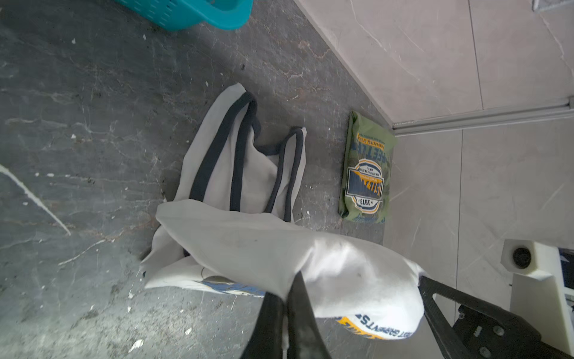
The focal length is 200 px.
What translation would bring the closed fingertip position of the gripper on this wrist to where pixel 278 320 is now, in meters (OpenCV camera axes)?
(-0.002, -0.004, -0.026)

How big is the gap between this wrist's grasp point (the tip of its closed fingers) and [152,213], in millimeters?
195

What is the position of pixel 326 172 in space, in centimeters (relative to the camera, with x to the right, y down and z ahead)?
(8.8, -0.2, 44.1)

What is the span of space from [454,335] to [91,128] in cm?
36.7

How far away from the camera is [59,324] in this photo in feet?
0.57

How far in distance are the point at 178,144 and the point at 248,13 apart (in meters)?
0.15

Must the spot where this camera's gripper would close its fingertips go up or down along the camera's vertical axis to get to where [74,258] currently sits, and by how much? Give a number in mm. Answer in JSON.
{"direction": "down", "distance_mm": 22}

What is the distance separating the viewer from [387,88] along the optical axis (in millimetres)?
567

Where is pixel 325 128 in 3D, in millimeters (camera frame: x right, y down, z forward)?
(85, -91, 440)

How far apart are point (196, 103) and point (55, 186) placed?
152 millimetres

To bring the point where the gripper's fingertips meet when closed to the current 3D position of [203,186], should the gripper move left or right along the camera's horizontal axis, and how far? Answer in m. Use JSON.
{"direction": "left", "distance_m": 0.105}

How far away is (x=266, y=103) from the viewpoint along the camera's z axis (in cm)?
33.1

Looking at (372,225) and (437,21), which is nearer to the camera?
(437,21)

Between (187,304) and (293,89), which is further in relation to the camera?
(293,89)

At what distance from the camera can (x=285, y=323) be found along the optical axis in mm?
71

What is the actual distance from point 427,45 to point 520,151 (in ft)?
1.21

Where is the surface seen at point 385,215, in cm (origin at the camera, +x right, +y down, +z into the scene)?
(27.6, 11.1, 55.8)

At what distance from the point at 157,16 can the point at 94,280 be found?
9.93 inches

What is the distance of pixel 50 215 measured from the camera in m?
0.17

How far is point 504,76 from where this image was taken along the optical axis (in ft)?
1.49

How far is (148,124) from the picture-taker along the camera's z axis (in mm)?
220

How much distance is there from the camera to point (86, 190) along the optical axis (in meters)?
0.19

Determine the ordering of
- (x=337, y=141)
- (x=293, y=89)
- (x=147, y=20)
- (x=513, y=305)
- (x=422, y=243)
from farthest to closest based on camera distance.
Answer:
(x=422, y=243)
(x=337, y=141)
(x=293, y=89)
(x=147, y=20)
(x=513, y=305)

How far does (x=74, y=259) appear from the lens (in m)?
0.18

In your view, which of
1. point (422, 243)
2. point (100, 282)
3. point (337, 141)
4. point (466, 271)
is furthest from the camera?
point (422, 243)

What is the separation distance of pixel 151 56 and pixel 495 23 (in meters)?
0.56

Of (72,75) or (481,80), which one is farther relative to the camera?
(481,80)
